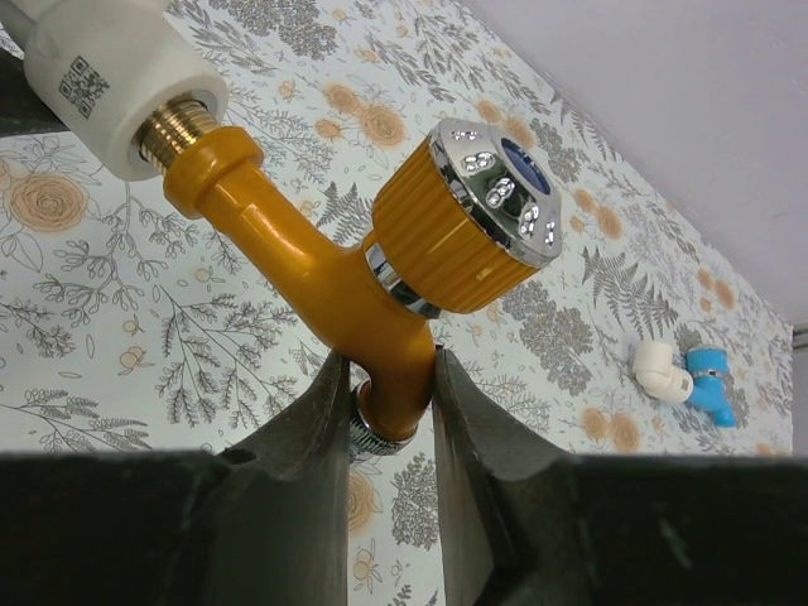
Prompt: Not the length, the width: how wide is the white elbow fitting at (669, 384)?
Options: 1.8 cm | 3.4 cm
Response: 3.4 cm

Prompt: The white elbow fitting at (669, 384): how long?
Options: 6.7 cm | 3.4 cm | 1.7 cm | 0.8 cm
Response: 6.7 cm

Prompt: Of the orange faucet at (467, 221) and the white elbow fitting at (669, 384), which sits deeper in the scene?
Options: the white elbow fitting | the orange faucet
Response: the white elbow fitting

